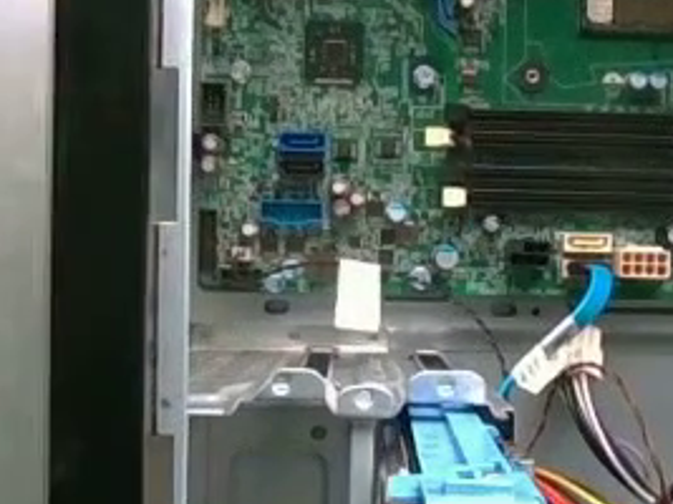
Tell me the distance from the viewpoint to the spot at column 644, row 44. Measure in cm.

35.8 cm

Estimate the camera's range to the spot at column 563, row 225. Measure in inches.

14.0 in

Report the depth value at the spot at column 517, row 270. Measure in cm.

35.7 cm

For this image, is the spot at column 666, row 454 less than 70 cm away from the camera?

Yep

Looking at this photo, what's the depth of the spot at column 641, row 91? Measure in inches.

14.1 in

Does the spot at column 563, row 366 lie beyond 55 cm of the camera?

Nope

